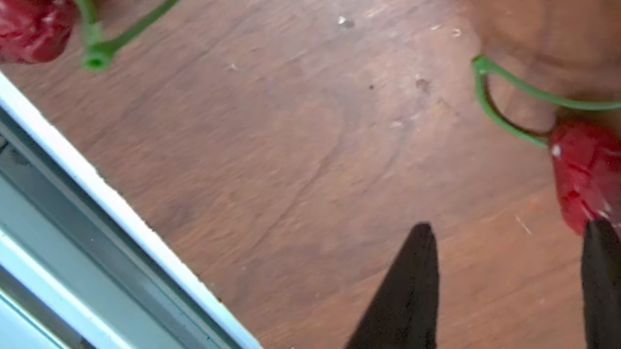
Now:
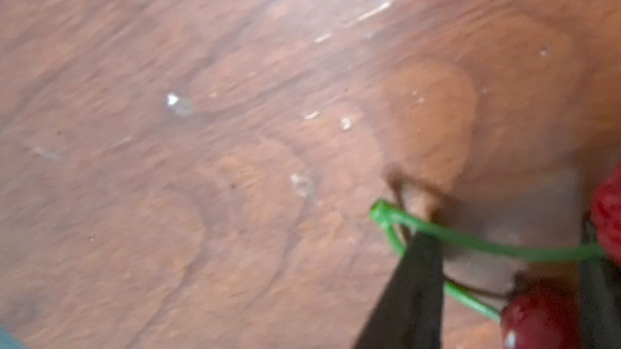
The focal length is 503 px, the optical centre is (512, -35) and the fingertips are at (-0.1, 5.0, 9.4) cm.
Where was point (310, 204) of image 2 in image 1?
[424, 97]
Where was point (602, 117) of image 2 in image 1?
out of view
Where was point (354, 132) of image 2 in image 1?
[463, 38]
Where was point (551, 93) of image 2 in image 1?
[591, 2]
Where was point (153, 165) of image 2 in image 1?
[315, 73]
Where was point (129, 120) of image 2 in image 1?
[306, 38]
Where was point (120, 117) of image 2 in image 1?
[300, 36]
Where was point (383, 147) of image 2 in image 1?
[481, 48]
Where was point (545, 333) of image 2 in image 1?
[582, 140]
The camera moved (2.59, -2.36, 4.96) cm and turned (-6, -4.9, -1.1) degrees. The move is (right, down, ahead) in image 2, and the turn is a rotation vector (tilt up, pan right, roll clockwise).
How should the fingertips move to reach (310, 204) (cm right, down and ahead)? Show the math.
Same point in image 1: (424, 97)
Lens distortion: small
With the camera's turn undone = (424, 97) rotated by (6, 4.9, 1.1) degrees = (467, 40)
Disparity in y = 40 - 204 = -164 px
Pixels from centre = 40 - (-35) = 75 px
Depth = (focal length * move down - pixels from centre * move ahead) / disparity = (503 * (-2.36) - 75 * 4.96) / (-164) = (-1187.08 - 372) / (-164) = -1559.08 / (-164) = 9.5 cm
Right of the camera ≈ -3.8 cm
Down from the camera ≈ 4.2 cm
Offset = (right, down, depth) - fingertips = (-3.8, 4.2, 9.5) - (-0.1, 5.0, 9.4) = (-3.7, -0.8, 0.1) cm
Between the fingers? maybe
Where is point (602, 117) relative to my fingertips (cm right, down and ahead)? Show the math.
Same point in image 1: out of view, so can't triangulate
Depth ≈ 8.4 cm
Right of the camera = (x - centre x) * depth / focal length = (602 - 512) * 8.4 / 503 = 1.5 cm
Down from the camera = (y - centre y) * depth / focal length = (117 - (-35)) * 8.4 / 503 = 2.5 cm
Offset = (right, down, depth) - fingertips = (1.5, 2.5, 8.4) - (-0.1, 5.0, 9.4) = (1.6, -2.5, -1.0) cm
Between the fingers? no
